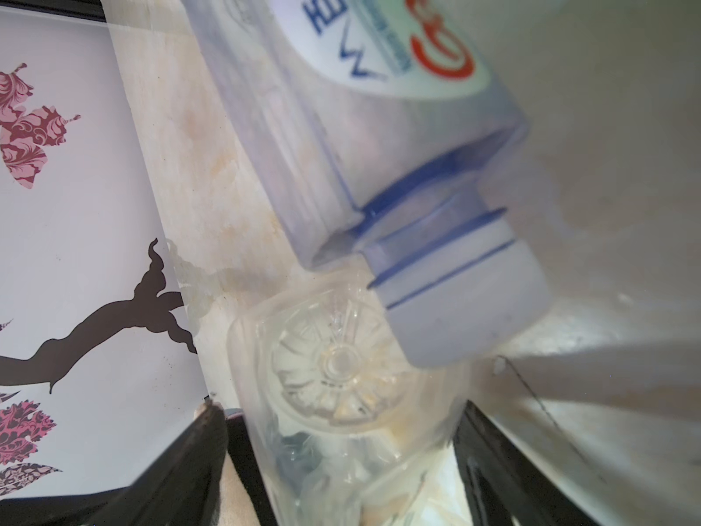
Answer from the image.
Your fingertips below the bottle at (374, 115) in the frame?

yes

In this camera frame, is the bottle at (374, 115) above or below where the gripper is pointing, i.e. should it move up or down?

up

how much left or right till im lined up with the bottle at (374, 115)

0.007 metres to the right

